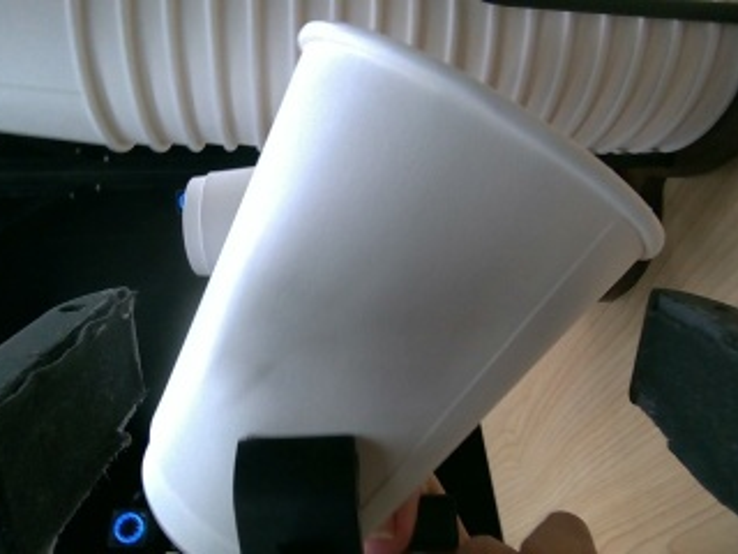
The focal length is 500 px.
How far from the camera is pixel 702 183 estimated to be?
0.23 metres

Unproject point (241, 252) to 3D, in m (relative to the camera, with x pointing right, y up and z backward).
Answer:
(-0.023, 0.004, -0.088)

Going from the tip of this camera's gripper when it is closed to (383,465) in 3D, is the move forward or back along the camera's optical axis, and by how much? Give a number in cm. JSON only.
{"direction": "back", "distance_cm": 2.5}

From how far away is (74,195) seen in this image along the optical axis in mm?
1549

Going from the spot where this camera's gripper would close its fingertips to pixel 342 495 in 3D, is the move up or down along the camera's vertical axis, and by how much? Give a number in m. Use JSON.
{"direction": "down", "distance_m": 0.027}

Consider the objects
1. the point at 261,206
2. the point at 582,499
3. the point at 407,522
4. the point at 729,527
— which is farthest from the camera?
the point at 582,499

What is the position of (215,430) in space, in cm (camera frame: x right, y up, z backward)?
(-3.2, -3.1, -10.1)

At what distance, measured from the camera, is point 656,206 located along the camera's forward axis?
259 mm

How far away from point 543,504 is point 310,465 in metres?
0.39

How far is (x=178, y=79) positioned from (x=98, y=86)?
0.03m

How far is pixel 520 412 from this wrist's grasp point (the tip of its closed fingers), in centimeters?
38.3

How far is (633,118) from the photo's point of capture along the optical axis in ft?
0.67

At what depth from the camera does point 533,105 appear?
19.4cm

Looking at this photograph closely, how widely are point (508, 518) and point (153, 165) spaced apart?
56.25 inches

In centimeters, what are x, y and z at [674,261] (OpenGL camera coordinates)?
(14.9, 0.7, -25.2)

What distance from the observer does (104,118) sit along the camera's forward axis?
18.4 cm

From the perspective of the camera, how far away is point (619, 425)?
30.0 cm

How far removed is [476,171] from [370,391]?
3.8cm

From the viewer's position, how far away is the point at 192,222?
0.883ft

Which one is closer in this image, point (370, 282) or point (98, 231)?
point (370, 282)

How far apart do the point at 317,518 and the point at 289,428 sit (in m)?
0.02

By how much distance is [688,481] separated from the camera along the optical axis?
24.4 cm

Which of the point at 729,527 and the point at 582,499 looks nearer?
the point at 729,527

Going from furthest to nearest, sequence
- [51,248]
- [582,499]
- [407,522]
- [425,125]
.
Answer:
[51,248], [582,499], [407,522], [425,125]

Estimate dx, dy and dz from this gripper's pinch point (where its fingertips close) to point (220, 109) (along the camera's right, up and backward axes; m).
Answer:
(-0.059, 0.069, -0.072)

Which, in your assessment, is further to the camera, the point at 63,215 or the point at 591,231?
the point at 63,215
